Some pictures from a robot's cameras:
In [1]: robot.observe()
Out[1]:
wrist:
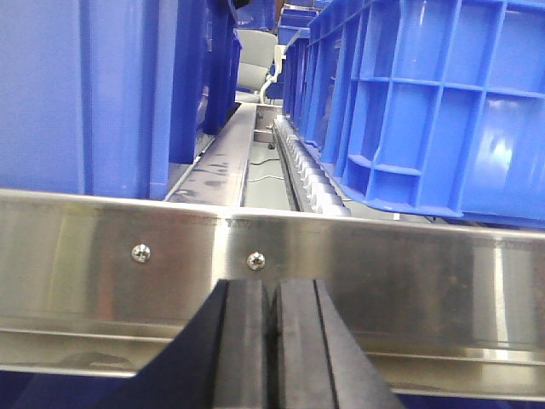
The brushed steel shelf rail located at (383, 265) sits 21.4 centimetres from the camera.
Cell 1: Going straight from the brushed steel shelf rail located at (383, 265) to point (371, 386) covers 14.8 centimetres.
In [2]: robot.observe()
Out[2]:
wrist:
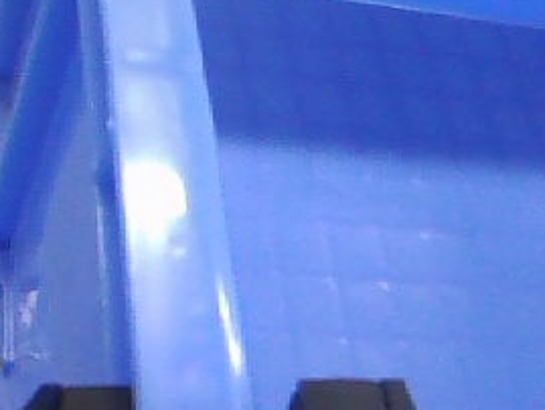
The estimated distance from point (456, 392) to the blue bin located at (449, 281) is 4.2 centimetres.
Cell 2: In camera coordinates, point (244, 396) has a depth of 11.3 centimetres.
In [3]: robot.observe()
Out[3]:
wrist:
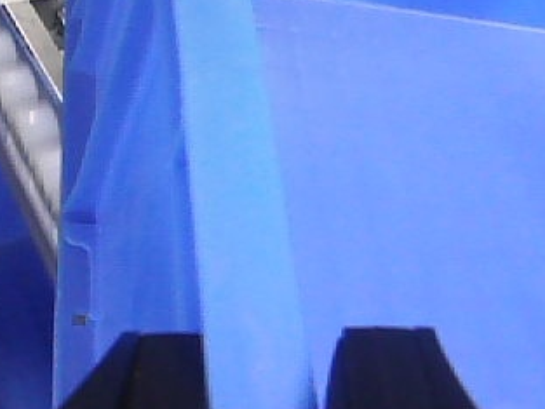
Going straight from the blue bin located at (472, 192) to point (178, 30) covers 25.1 centimetres.
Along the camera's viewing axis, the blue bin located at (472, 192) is 36.7 centimetres out.
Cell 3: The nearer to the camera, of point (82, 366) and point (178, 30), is point (178, 30).
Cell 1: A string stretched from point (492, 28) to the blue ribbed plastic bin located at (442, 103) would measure 4.9 centimetres.
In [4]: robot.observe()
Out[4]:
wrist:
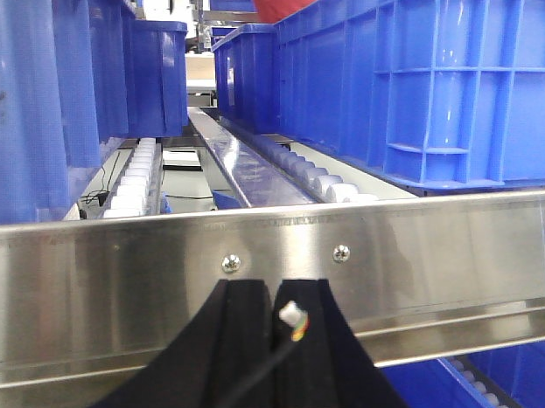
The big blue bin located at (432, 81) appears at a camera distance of 29.7 centimetres.
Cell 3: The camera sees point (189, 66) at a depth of 12.9 centimetres.
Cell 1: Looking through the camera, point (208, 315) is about 9.1 centimetres away.
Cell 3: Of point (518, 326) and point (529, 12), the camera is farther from point (529, 12).
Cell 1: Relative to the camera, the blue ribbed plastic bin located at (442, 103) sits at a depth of 26.3 centimetres.
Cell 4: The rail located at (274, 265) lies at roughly 23.0 centimetres from the camera.
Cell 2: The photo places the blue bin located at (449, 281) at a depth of 35.9 centimetres.
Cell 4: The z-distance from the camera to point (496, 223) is 26.5 centimetres.
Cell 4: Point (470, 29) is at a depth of 28.7 centimetres.
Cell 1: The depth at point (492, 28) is 25.1 centimetres.
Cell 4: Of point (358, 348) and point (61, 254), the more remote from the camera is point (61, 254).
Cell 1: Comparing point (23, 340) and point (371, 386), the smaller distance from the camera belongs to point (371, 386).
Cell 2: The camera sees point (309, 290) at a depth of 33.3 centimetres.
